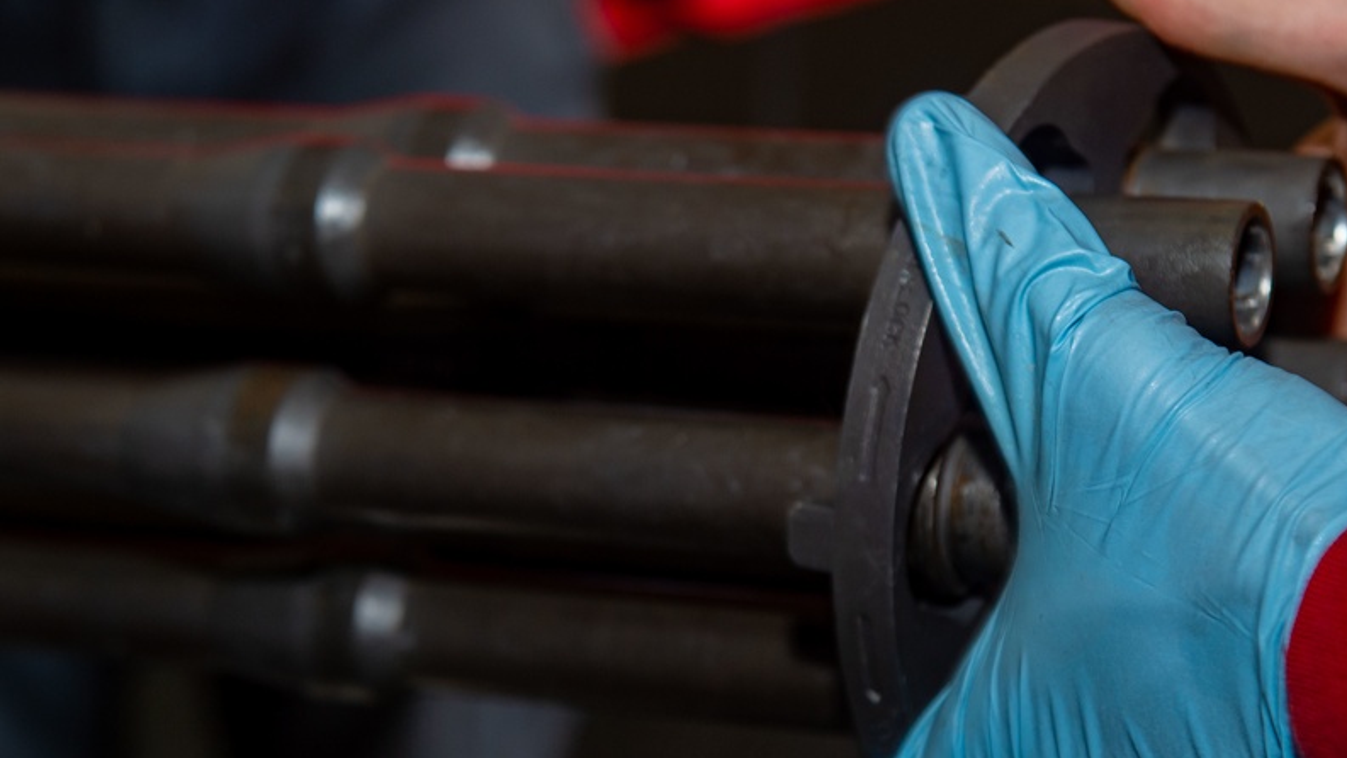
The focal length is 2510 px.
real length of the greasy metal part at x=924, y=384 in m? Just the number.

0.165

